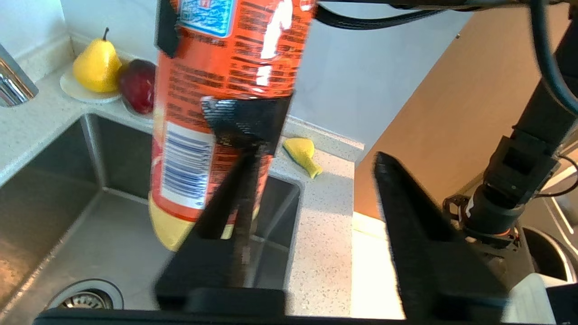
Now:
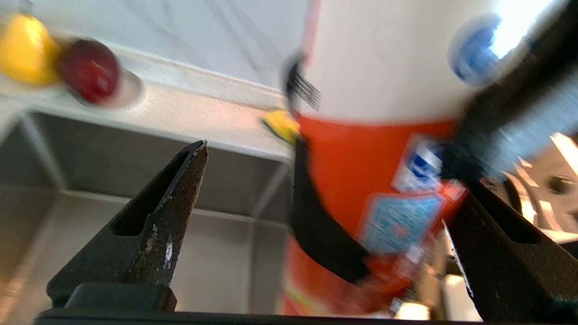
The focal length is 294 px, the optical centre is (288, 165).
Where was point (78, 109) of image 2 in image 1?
[126, 116]
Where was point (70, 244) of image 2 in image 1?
[98, 235]
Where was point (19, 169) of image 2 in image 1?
[72, 160]
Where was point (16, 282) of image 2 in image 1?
[48, 258]
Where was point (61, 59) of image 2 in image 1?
[122, 75]
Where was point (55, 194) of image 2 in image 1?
[96, 189]
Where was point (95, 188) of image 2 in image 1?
[128, 187]
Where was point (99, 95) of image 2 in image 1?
[145, 107]
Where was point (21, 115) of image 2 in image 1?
[84, 117]
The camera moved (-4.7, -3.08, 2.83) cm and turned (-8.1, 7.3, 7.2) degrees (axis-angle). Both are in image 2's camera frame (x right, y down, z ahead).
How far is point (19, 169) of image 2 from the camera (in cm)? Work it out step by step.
In image 1: (72, 160)
Lens distortion: small
With the camera's turn undone = (72, 160) rotated by (8.1, -7.3, -7.2) degrees = (5, 148)
Disparity in y = 148 - 169 = -21 px
Pixels from centre = 148 - 165 = -17 px
Depth = (focal length * move down - pixels from centre * move ahead) / disparity = (294 * (-3.08) - (-17) * 2.83) / (-21) = (-905.52 - (-48.11)) / (-21) = -857.41 / (-21) = 40.8 cm
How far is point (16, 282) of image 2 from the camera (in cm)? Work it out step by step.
In image 1: (48, 258)
Lens distortion: small
With the camera's turn undone = (48, 258) rotated by (8.1, -7.3, -7.2) degrees = (4, 256)
Disparity in y = 256 - 282 = -26 px
Pixels from centre = 256 - 165 = 91 px
Depth = (focal length * move down - pixels from centre * move ahead) / disparity = (294 * (-3.08) - 91 * 2.83) / (-26) = (-905.52 - 257.53) / (-26) = -1163.05 / (-26) = 44.7 cm
